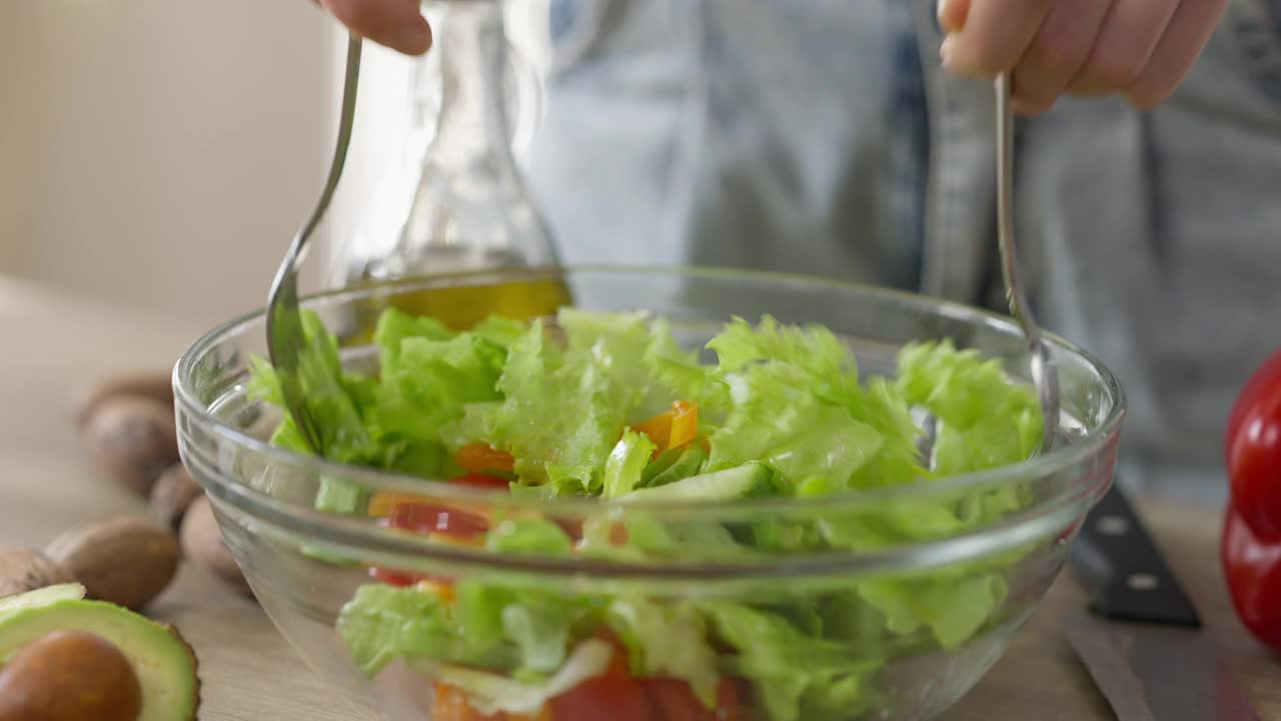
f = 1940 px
1. Give me the direct distance from the nut shell at (119, 560) to the metal fork at (286, 276). Use cm.
10.5 cm.
2. Give me the direct distance from the red tomato slice at (437, 520) to the surface at (938, 604). Use cm.
11.5 cm.
3. Give me the direct distance from the surface at (636, 401) to the cucumber slice at (709, 485). Use cm.
7.9 cm.
